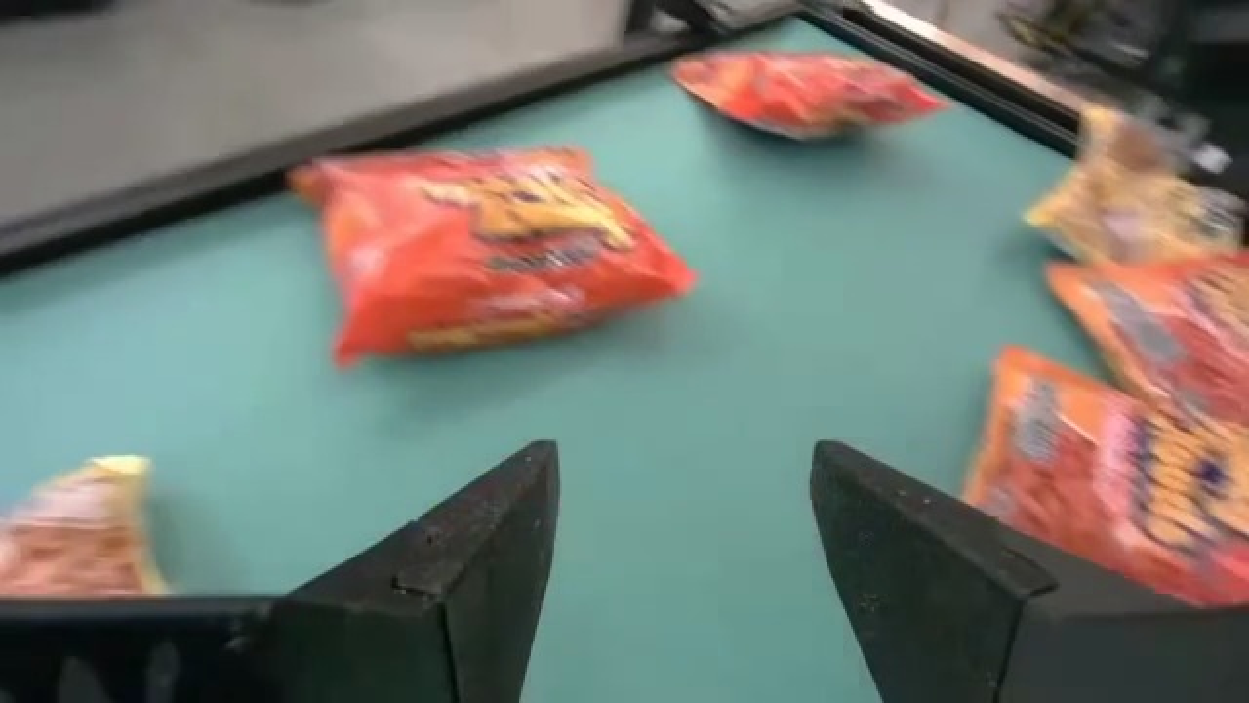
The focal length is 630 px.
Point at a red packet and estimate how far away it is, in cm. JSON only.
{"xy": [488, 247], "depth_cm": 25.2}
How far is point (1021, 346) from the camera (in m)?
0.34
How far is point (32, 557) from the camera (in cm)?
16.0
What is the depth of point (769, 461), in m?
0.26
